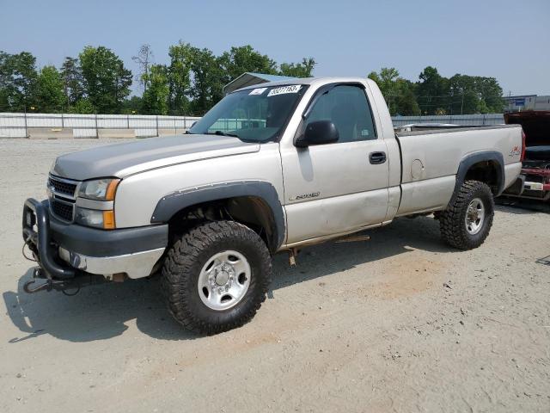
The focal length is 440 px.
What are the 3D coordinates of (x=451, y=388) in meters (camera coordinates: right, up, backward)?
(1.12, -1.15, -2.77)

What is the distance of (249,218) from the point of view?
13.0ft

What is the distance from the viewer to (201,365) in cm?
308

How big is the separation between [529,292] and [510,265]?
83 centimetres

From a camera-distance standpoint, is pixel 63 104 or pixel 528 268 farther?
pixel 63 104

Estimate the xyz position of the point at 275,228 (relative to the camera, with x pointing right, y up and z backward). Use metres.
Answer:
(0.00, -0.19, -3.71)

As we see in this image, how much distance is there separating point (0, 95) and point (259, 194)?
6399 cm

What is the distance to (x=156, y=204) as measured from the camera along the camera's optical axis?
3.07m

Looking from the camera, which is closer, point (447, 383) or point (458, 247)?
point (447, 383)

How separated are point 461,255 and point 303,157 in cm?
284

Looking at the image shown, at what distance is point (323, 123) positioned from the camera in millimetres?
3645

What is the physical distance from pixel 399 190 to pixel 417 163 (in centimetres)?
39

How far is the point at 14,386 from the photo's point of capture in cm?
282

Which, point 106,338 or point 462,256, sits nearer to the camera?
point 106,338

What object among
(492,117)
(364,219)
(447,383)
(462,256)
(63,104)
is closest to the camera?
(447,383)

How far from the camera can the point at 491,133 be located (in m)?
5.52

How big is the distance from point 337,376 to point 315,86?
8.34 ft

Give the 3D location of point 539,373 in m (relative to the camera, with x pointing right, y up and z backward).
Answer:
(1.76, -1.11, -2.91)

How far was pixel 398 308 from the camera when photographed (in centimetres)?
396

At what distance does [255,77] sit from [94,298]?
96.3ft

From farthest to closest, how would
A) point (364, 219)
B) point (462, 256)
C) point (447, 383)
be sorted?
point (462, 256) → point (364, 219) → point (447, 383)

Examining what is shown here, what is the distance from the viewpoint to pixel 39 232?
125 inches

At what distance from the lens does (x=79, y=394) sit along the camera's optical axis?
276 centimetres
